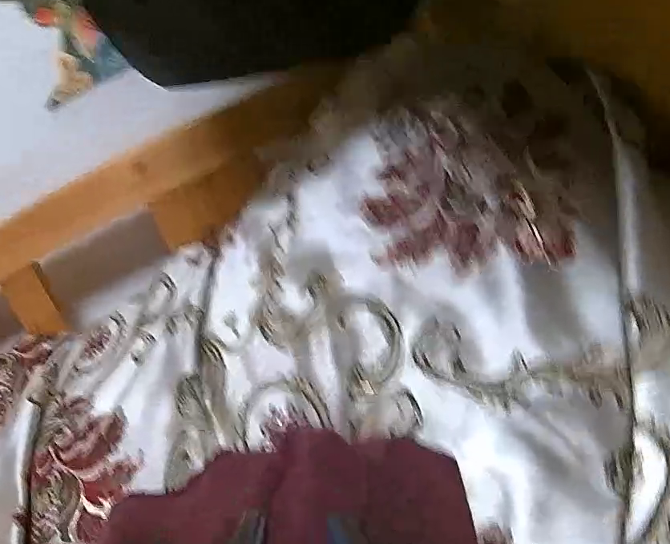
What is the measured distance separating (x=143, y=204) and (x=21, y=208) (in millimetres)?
173

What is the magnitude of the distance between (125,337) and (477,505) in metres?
0.391

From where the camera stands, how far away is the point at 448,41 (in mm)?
443

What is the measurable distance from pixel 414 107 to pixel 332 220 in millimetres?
100

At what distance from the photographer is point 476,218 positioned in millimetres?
336

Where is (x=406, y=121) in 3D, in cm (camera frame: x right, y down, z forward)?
(5.0, -10.6, 40.5)

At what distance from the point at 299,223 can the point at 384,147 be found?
8.3cm

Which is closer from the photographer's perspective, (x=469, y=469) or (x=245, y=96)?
(x=469, y=469)

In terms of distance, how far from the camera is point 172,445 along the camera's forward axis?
352mm

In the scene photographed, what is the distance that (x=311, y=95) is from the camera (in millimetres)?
567

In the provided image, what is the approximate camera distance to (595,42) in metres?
0.363

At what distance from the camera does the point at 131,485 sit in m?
0.343

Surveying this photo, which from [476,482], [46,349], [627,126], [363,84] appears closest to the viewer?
[476,482]

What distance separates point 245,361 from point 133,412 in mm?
87

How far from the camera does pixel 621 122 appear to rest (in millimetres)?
322

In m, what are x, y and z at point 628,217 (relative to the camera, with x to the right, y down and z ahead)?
(0.145, -0.032, 0.271)

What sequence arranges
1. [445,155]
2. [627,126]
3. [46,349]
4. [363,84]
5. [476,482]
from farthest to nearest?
[46,349] > [363,84] > [445,155] > [627,126] > [476,482]

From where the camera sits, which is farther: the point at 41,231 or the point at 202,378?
the point at 41,231

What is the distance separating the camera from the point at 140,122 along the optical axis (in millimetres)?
614

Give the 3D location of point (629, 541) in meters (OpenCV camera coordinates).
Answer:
(0.085, 0.072, 0.141)

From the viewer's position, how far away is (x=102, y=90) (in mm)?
600

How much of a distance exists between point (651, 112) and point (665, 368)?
203 millimetres

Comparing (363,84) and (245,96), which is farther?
(245,96)
